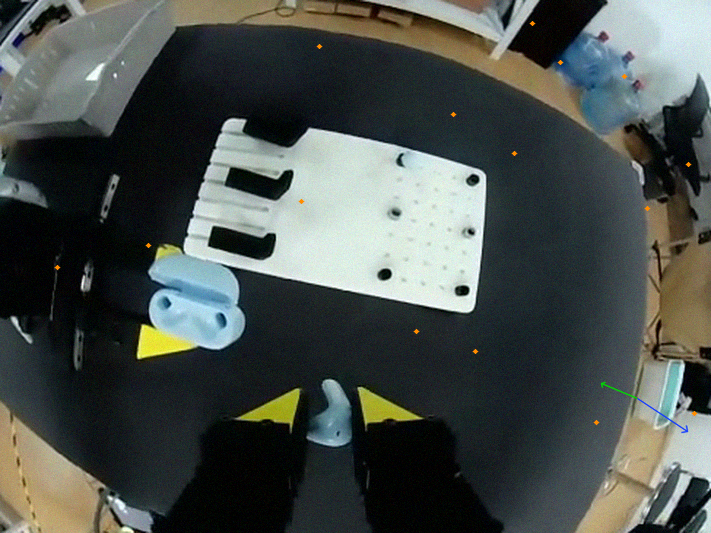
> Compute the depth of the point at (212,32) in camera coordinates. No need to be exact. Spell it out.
Three hundred twenty-four millimetres
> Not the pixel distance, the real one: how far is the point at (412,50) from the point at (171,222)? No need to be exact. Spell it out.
Three hundred seventy-six millimetres
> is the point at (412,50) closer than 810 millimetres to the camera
Yes
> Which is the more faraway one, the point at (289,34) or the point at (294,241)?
The point at (289,34)
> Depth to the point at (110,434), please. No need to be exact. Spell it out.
Two hundred forty millimetres
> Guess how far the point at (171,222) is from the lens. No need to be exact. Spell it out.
Two hundred eighty-two millimetres
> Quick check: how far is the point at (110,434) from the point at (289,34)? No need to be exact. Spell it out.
Five hundred sixty-nine millimetres
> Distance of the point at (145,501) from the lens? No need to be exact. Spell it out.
Two hundred thirty millimetres
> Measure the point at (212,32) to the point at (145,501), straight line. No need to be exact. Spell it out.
Six hundred fifty-three millimetres
